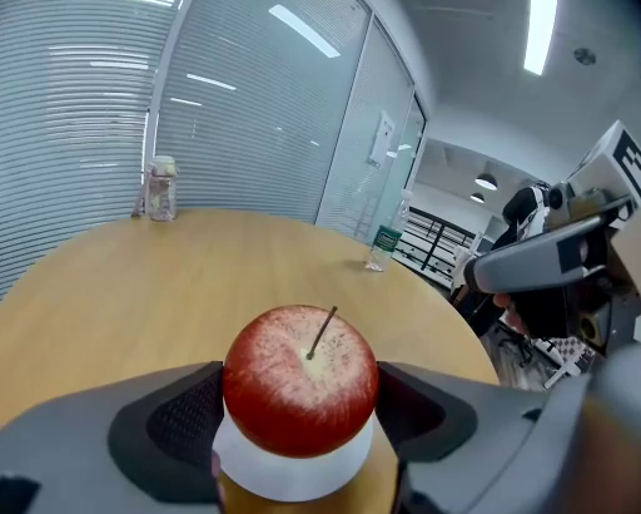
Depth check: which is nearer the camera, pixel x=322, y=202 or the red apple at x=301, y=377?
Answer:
red apple at x=301, y=377
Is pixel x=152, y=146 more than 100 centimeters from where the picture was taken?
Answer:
no
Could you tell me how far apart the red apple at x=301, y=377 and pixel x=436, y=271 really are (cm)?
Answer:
371.9
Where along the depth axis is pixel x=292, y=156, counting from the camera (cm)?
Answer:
100.7
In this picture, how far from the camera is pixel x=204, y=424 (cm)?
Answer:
4.8
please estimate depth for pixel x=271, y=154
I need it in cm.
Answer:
90.1
